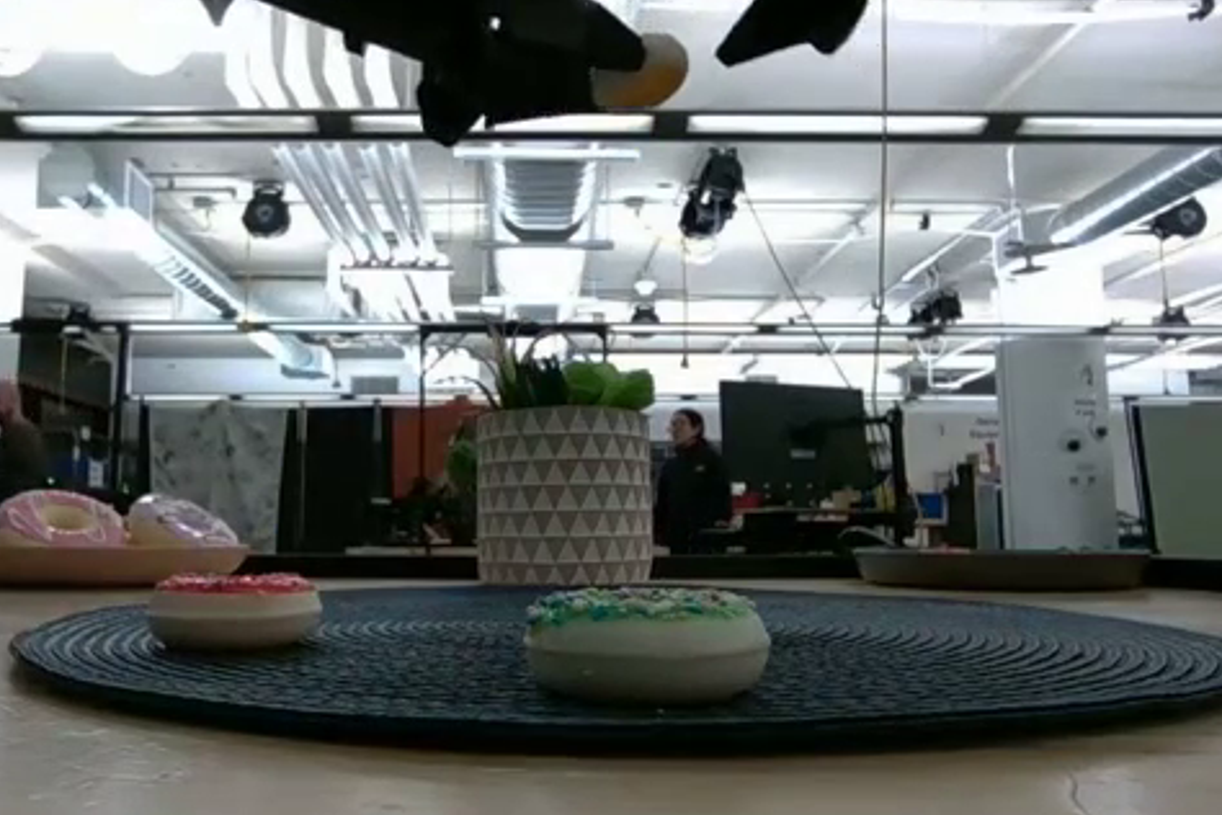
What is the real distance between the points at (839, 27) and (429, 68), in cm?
23.5
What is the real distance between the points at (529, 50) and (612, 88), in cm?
7.0
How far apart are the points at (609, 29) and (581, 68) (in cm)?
4.8
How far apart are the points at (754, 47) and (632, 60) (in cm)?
9.7
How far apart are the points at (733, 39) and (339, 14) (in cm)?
21.2
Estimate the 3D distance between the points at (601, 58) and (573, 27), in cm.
2.0
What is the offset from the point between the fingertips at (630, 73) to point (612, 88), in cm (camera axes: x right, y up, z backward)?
-0.7, 0.0, -1.7
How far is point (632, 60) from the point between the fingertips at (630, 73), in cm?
2.4
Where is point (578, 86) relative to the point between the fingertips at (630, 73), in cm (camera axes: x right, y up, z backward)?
-2.5, 0.1, -1.7
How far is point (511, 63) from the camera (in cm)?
44.8
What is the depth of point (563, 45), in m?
0.39
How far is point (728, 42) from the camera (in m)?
0.46
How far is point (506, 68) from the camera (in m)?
0.45
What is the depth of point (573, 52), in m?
0.40
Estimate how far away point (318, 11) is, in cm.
41.2
